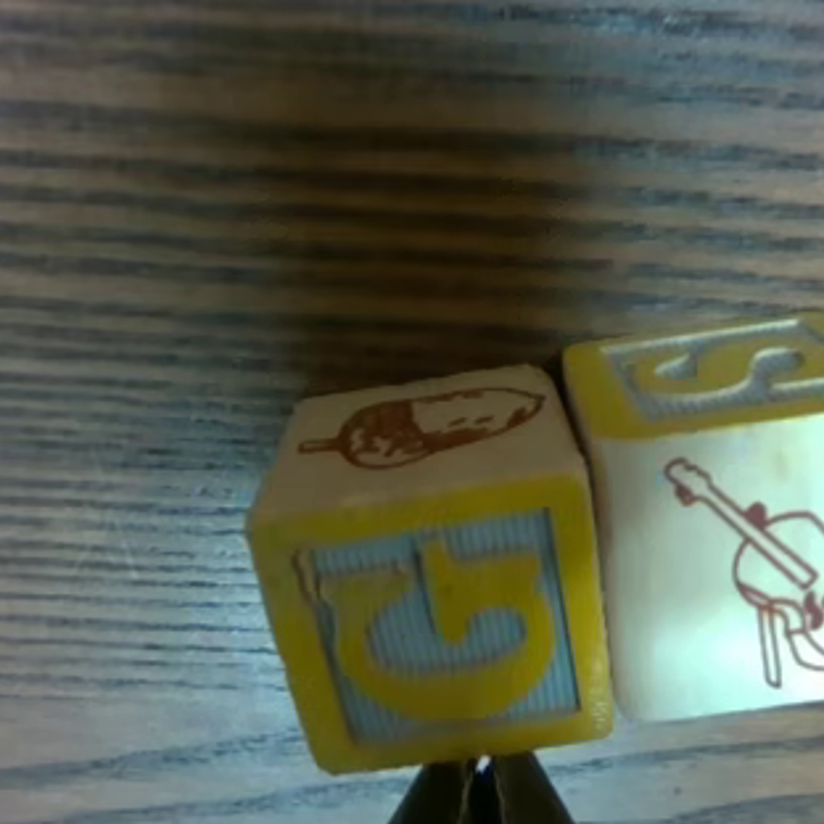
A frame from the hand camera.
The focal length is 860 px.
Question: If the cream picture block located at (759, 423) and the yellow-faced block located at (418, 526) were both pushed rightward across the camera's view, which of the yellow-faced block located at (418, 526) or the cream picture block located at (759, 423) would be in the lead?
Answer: The cream picture block

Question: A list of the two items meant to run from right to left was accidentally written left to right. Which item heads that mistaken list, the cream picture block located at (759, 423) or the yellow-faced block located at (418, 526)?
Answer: The yellow-faced block

